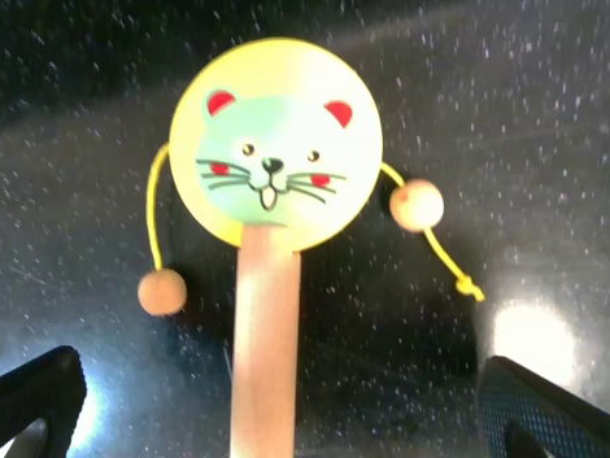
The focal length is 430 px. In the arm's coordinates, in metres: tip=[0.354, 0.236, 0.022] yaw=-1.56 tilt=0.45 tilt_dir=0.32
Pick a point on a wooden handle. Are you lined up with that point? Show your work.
Wooden handle: at (262, 354)
Spot straight below the gripper: (282, 359)
Offset right in the picture ~ -0.004 m
Offset up in the picture ~ 0.003 m
Picture right, in the arm's axes = (cos(yaw), sin(yaw)) = (cos(-1.56), sin(-1.56)) = (0.011, -1.000)
Picture up, in the arm's axes = (-sin(yaw), cos(yaw)) = (1.000, 0.011)
Move = offset right * picture right + offset up * picture up = -0.004 * (0.011, -1.000) + 0.003 * (1.000, 0.011) = (0.003, 0.004) m
New position = tip + move = (0.354, 0.236) + (0.003, 0.004) = (0.357, 0.240) m
Length of the move = sqrt(0.003**2 + 0.004**2) = 0.005 m
Lined up (within 0.02 m)? 0.005 < 0.02, so yes
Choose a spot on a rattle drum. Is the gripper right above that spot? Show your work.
Rattle drum: at (271, 166)
Spot straight below the gripper: (282, 359)
Offset right in the picture ~ -0.004 m
Offset up in the picture ~ 0.045 m
Picture right, in the arm's axes = (cos(yaw), sin(yaw)) = (cos(-1.56), sin(-1.56)) = (0.011, -1.000)
Picture up, in the arm's axes = (-sin(yaw), cos(yaw)) = (1.000, 0.011)
Move = offset right * picture right + offset up * picture up = -0.004 * (0.011, -1.000) + 0.045 * (1.000, 0.011) = (0.045, 0.004) m
New position = tip + move = (0.354, 0.236) + (0.045, 0.004) = (0.399, 0.240) m
Length of the move = sqrt(0.045**2 + 0.004**2) = 0.045 m
Lined up (within 0.02 m)? 0.045 >= 0.02, so no
